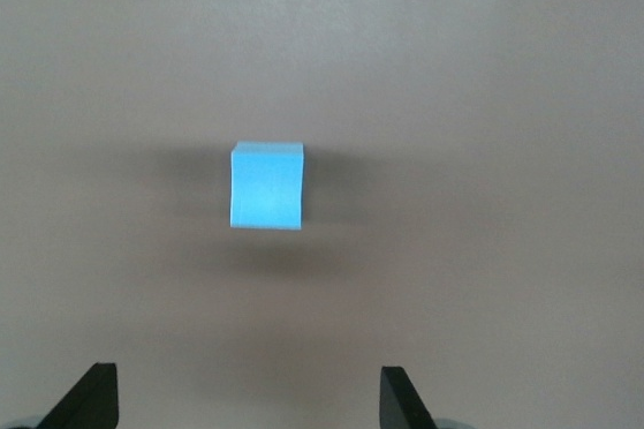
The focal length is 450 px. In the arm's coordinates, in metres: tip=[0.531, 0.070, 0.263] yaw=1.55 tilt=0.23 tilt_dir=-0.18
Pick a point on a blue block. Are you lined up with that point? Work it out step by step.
Blue block: pixel (266, 186)
Going straight down, the gripper lands at: (274, 206)
Error right in the picture ≈ -0.006 m
Error up in the picture ≈ 0.016 m
Picture right, in the arm's axes = (cos(yaw), sin(yaw)) = (cos(1.55), sin(1.55)) = (0.021, 1.000)
Picture up, in the arm's axes = (-sin(yaw), cos(yaw)) = (-1.000, 0.021)
Move = error right × picture right + error up × picture up = -0.006 × (0.021, 1.000) + 0.016 × (-1.000, 0.021) = (-0.016, -0.006) m
New position = tip + move = (0.531, 0.070) + (-0.016, -0.006) = (0.515, 0.064) m
Length of the move = √((-0.016)² + (-0.006)²) = 0.017 m
Lined up (within 0.02 m)? 0.017 < 0.02, so yes
